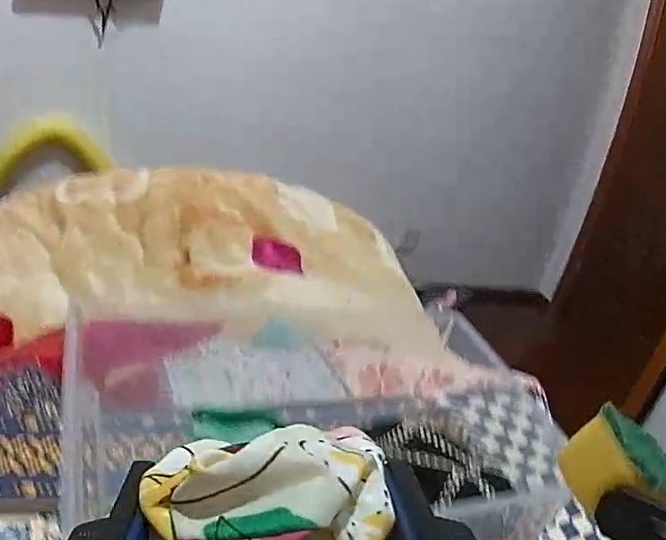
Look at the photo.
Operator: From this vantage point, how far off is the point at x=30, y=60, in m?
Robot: 1.259 metres
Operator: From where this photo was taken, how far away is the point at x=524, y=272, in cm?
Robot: 247.4 centimetres
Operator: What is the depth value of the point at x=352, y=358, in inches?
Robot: 17.5 inches
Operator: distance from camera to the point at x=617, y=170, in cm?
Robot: 218.5 centimetres
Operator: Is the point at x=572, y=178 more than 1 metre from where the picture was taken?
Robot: yes
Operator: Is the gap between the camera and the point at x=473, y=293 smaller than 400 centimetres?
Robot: yes
